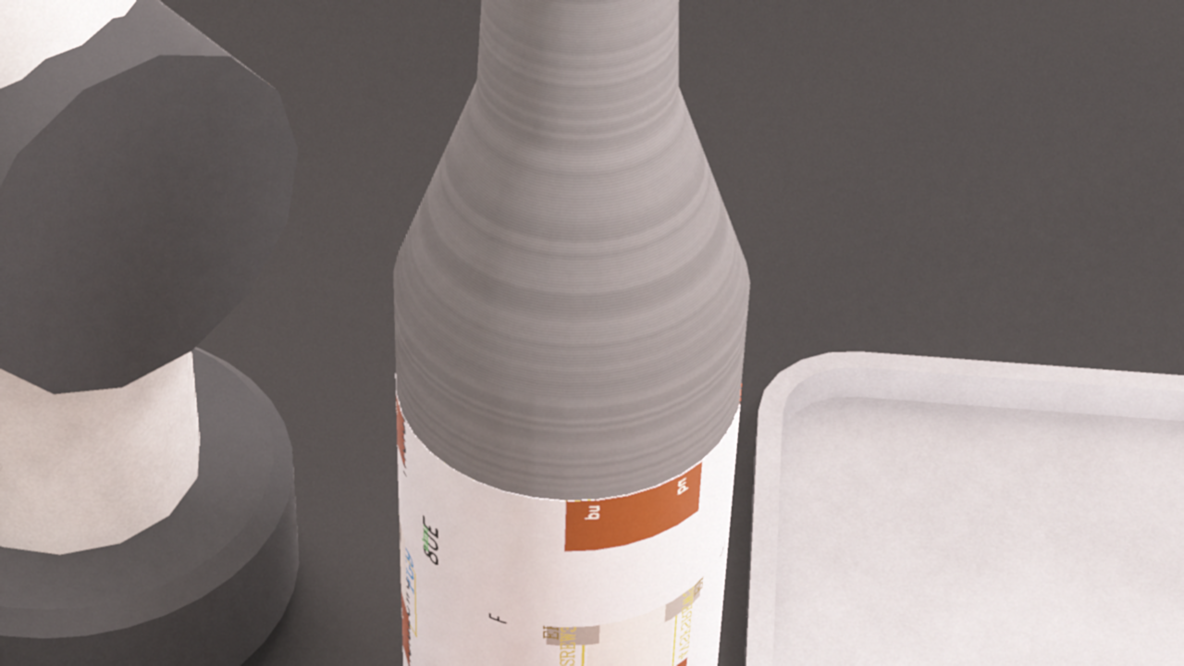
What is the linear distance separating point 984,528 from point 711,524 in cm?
14.9

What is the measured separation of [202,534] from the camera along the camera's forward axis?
54.5 cm

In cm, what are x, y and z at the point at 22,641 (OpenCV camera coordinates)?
(-11.3, 6.1, 52.9)

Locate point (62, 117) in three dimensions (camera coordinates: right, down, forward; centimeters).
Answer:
(-9.0, -3.7, 45.5)

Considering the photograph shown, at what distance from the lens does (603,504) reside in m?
0.443

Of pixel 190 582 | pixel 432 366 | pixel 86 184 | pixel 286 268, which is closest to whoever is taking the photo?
pixel 432 366

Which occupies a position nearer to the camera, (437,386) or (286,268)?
(437,386)

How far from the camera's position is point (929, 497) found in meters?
0.604

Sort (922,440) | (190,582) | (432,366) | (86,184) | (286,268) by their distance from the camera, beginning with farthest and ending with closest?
(286,268), (922,440), (190,582), (86,184), (432,366)

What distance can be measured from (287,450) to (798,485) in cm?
11.8

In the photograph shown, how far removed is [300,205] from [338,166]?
19 millimetres

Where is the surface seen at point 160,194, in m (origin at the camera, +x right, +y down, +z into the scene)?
(-0.078, -0.025, 0.481)

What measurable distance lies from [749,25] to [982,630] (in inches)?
9.19

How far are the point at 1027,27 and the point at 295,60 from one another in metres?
0.205

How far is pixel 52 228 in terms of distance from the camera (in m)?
0.467

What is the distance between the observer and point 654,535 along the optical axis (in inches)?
17.82

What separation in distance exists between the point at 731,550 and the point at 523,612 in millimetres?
140

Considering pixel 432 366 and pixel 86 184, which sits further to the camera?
pixel 86 184

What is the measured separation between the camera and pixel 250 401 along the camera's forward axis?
575mm

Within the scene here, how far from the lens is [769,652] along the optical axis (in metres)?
0.555

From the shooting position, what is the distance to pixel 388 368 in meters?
0.636

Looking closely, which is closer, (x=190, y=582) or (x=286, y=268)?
(x=190, y=582)

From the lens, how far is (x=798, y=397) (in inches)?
24.47
